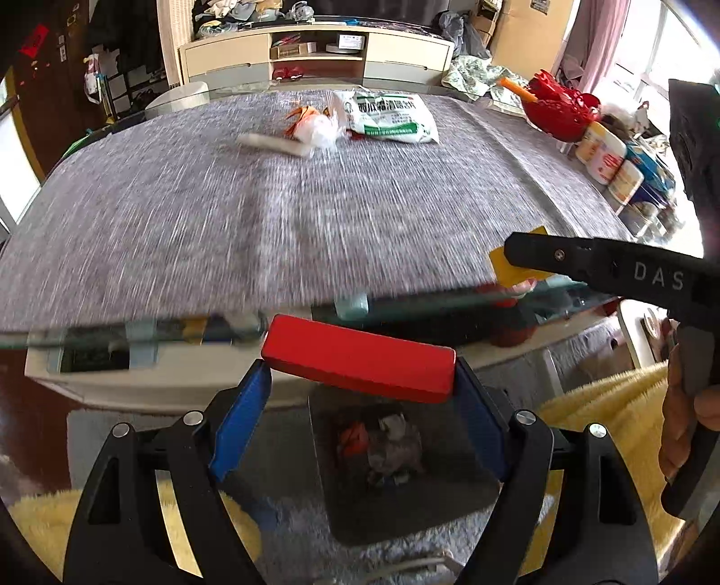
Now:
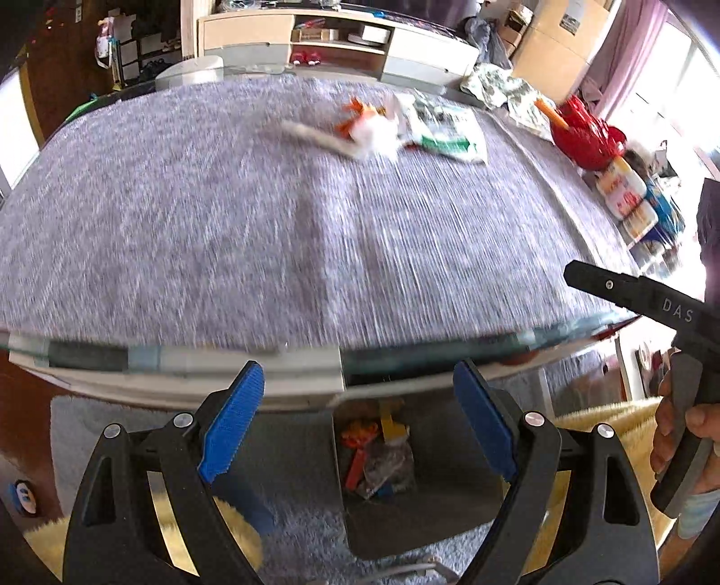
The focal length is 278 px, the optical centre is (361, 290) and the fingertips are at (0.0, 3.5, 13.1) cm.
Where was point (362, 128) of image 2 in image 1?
[303, 129]
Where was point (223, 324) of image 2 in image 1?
[180, 297]
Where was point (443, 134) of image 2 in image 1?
[387, 120]
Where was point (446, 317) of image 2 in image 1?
[372, 277]
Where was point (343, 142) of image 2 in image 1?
[291, 143]
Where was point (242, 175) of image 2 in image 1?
[205, 183]
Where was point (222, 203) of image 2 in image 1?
[188, 207]
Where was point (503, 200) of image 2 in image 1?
[453, 172]
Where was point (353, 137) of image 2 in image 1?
[297, 138]
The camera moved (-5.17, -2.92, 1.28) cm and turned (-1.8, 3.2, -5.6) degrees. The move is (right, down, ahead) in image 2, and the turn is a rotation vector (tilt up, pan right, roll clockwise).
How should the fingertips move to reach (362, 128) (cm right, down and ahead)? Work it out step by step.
Same point in image 1: (303, 129)
Lens distortion: too large to triangulate
Depth by eye ≈ 19.9 cm
Right of the camera ≈ 0.1 cm
Down from the camera ≈ -13.1 cm
Offset = (right, down, depth) − fingertips = (0.1, -13.1, 19.9) − (0.0, 3.5, 13.1) = (0.1, -16.6, 6.8) cm
Would the fingertips close on that exact spot? no
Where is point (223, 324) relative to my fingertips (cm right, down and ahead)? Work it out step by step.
Same point in image 1: (180, 297)
Lens distortion: too large to triangulate
Depth by eye ≈ 13.0 cm
Right of the camera ≈ -7.1 cm
Down from the camera ≈ 1.8 cm
Offset = (right, down, depth) − fingertips = (-7.1, 1.8, 13.0) − (0.0, 3.5, 13.1) = (-7.1, -1.7, -0.1) cm
Would the fingertips close on that exact spot? no
